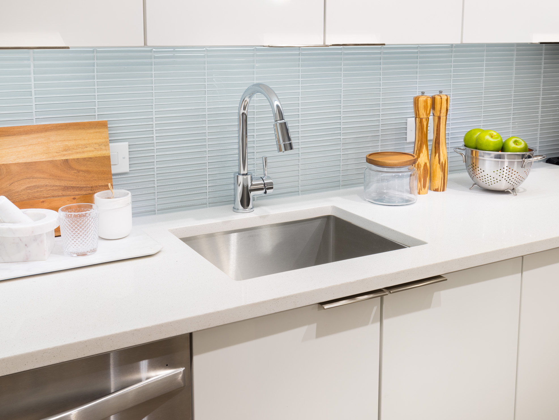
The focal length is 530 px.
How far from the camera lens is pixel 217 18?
1165 mm

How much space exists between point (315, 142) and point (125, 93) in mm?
631

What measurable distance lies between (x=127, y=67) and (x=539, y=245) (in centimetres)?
116

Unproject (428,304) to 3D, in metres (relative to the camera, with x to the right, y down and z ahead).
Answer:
(0.34, 0.22, 1.21)

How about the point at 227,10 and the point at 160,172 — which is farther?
the point at 160,172

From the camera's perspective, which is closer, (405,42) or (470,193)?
(405,42)

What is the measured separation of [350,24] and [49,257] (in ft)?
2.99

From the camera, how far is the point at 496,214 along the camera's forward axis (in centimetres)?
152

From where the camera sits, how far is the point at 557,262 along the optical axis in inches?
54.3

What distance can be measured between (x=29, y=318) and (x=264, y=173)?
34.3 inches

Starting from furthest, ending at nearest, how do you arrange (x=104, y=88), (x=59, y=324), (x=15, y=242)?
(x=104, y=88) → (x=15, y=242) → (x=59, y=324)

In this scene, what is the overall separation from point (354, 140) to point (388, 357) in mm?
860

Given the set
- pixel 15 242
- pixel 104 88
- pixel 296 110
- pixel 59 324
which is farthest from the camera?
pixel 296 110

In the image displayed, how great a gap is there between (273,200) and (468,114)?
87cm

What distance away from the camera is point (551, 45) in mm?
2166

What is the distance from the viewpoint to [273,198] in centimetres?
172

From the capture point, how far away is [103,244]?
1.28m

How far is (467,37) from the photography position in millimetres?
1494

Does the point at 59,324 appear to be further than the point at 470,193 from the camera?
No

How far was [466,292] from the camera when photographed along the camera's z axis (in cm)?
125

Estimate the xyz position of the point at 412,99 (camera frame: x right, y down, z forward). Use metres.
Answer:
(0.48, -0.39, 1.89)

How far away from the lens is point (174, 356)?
0.94m

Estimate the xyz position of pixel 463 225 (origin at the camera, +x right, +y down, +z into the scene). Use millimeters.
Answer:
(499, 41, 1426)
